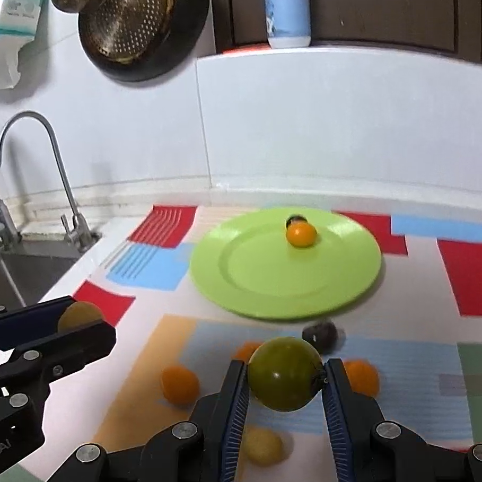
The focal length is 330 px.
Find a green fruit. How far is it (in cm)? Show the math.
Pixel: (285, 369)
Edges: (247, 374), (321, 374)
Span in pixels = 321 - 247 = 74 px
Actual span: about 2.6 cm
Depth = focal length * actual span / span in pixels = 330 * 2.6 / 74 = 11.6 cm
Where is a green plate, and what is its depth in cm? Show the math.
Pixel: (246, 266)
Edges: (190, 263), (380, 263)
Span in pixels = 380 - 190 = 190 px
Actual span: about 21.4 cm
Depth = focal length * actual span / span in pixels = 330 * 21.4 / 190 = 37.2 cm
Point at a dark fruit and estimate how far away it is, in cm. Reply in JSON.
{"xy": [323, 336], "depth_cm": 26.5}
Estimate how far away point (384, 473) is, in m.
0.063
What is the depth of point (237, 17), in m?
0.368
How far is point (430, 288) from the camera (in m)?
0.338
